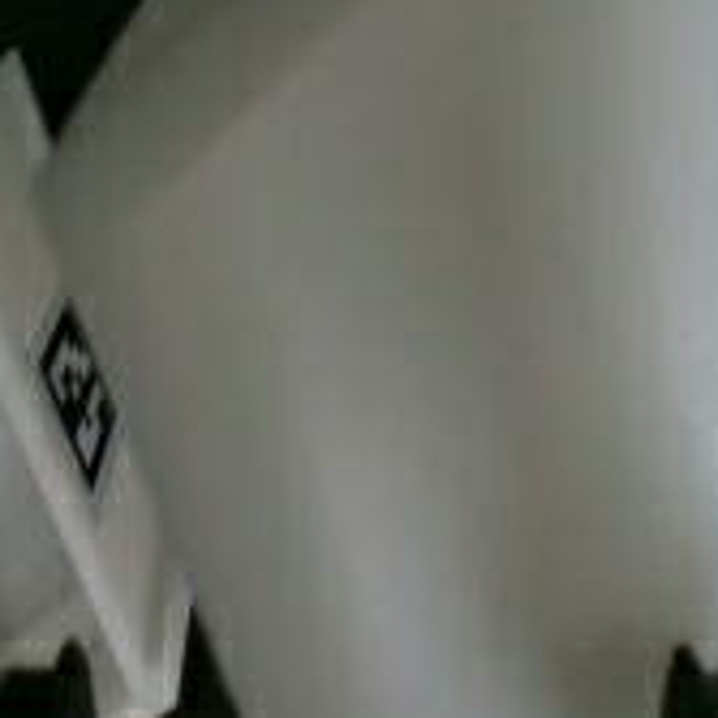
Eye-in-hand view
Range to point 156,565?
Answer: 16.3cm.
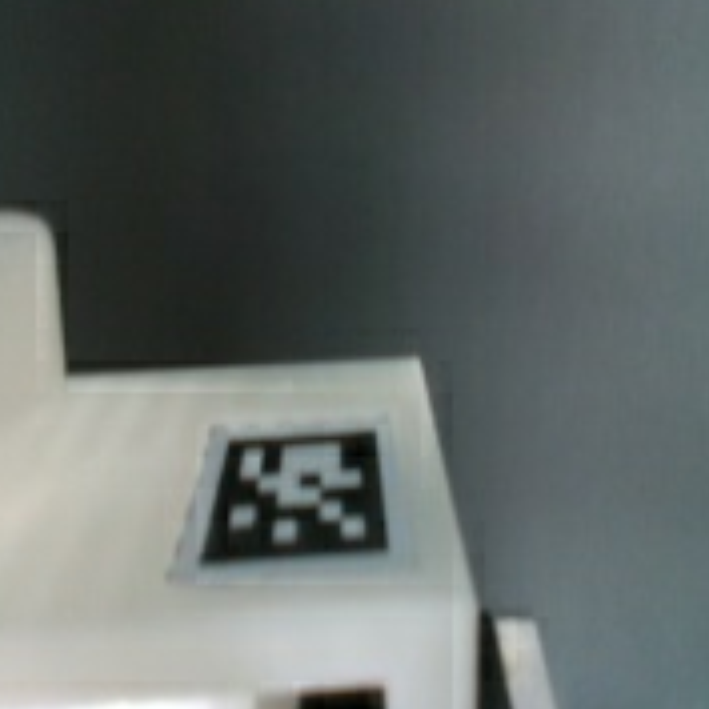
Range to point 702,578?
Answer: 17.8cm.
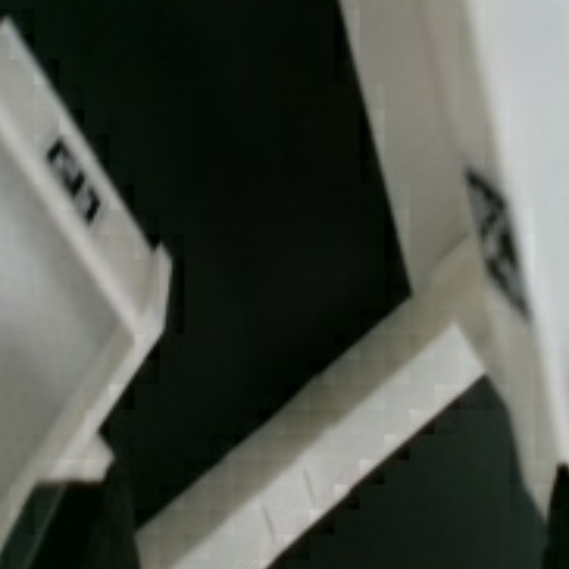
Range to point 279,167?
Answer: 22.2cm.
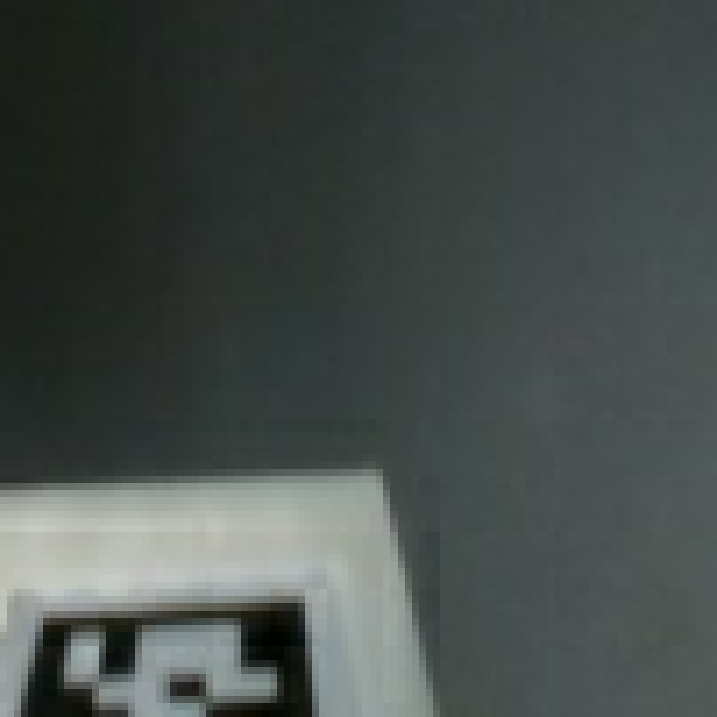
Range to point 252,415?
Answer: 15.6cm.
